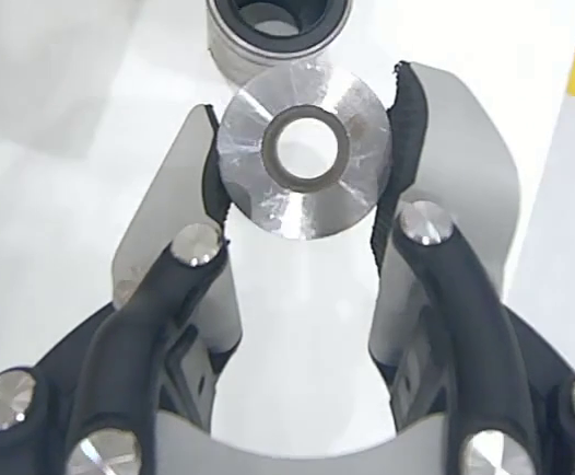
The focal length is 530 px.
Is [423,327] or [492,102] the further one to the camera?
[492,102]

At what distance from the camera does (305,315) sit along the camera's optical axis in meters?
0.249

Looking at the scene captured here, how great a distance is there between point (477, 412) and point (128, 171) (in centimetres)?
19.7

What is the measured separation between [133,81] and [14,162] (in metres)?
0.060

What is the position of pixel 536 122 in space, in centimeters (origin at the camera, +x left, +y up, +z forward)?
(-12.4, 5.6, 25.1)

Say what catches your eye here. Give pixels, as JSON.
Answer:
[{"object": "shiny bored cylinder", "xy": [307, 172]}]

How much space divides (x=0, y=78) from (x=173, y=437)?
210mm

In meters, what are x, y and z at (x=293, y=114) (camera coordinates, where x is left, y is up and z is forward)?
(0.000, 0.024, 0.101)

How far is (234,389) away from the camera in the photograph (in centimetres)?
24.9

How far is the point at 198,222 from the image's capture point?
0.095 m

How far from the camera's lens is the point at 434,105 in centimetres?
9.5

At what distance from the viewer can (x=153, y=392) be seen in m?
0.076

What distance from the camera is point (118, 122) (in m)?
0.229

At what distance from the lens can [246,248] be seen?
24.2 centimetres

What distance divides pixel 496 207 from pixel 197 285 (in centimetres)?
5.1

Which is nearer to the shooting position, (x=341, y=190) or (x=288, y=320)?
(x=341, y=190)

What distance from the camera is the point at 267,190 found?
10.4cm

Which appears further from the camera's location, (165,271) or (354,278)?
(354,278)
